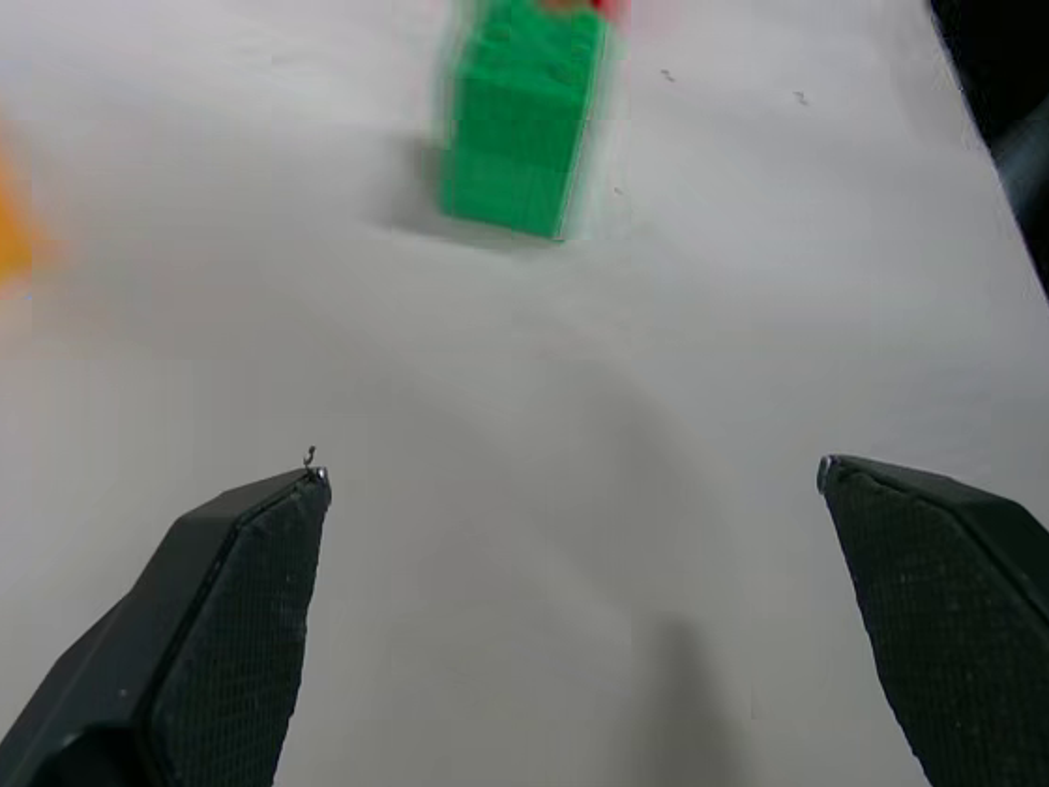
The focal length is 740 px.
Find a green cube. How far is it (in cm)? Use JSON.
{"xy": [523, 113], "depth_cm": 16.8}
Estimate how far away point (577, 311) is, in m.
0.179
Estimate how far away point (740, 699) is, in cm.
12.5
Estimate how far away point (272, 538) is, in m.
0.080
